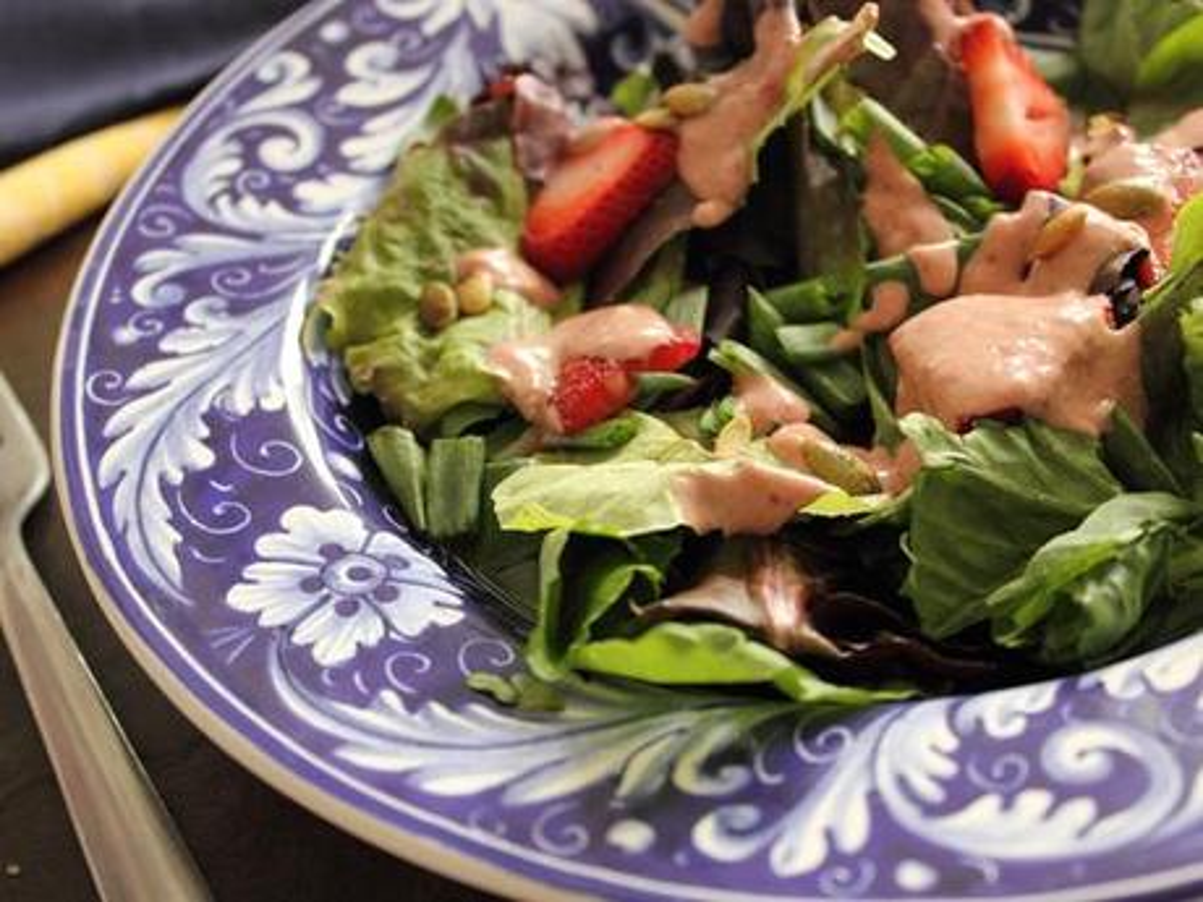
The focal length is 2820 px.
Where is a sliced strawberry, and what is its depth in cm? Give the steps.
Location: (1013, 113)
Edges: (982, 16), (1036, 189)
Size in the image = √((1036 − 982)² + (189 − 16)²) = 181 px
Physical size ≈ 3.3 cm
Depth = focal length × physical size / size in the image = 2820 × 3.3 / 181 = 51.4 cm
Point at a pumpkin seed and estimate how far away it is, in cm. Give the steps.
Location: (1128, 200)
Edges: (1086, 197), (1167, 202)
Size in the image = √((1167 − 1086)² + (202 − 197)²) = 81 px
Physical size ≈ 1.4 cm
Depth = focal length × physical size / size in the image = 2820 × 1.4 / 81 = 48.7 cm
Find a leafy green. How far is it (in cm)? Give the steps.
Location: (717, 665)
Edges: (576, 649), (908, 694)
Size in the image = √((908 − 576)² + (694 − 649)²) = 335 px
Physical size ≈ 4.8 cm
Depth = focal length × physical size / size in the image = 2820 × 4.8 / 335 = 40.4 cm
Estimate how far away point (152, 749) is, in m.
0.48
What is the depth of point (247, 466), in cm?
47.6
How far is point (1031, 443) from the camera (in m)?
0.45
